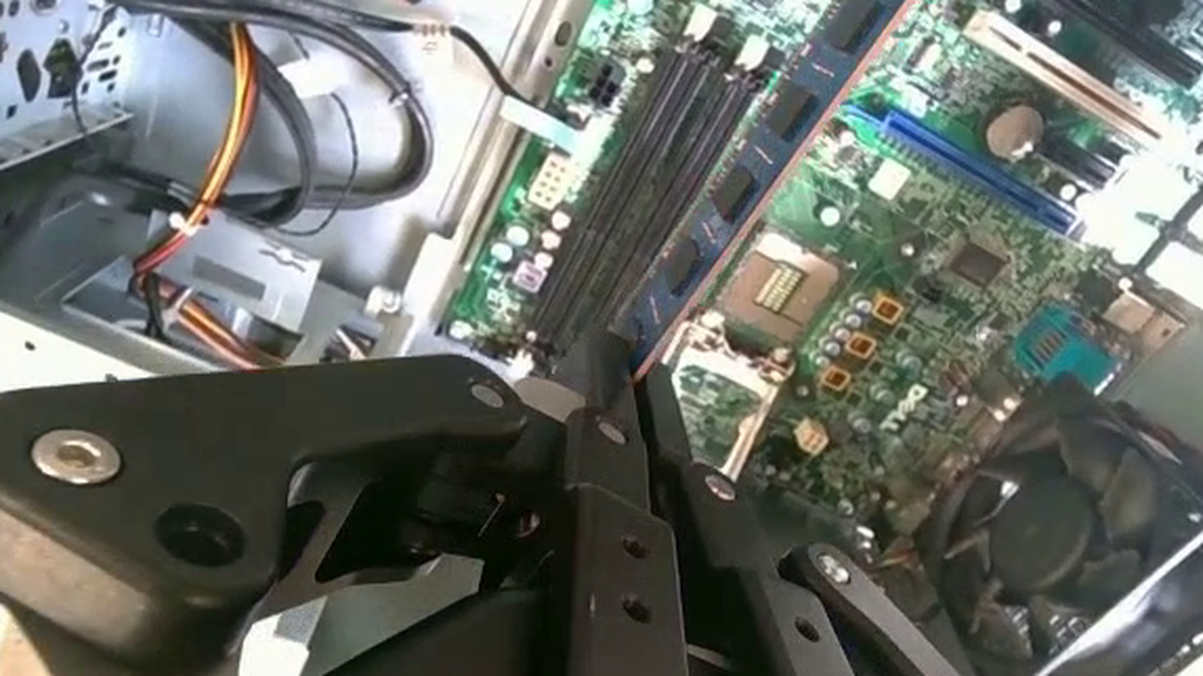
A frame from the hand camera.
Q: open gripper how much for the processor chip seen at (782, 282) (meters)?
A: 0.037 meters
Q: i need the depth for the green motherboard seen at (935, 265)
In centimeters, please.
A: 34.3 centimeters
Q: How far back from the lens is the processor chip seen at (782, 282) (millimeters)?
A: 348 millimeters
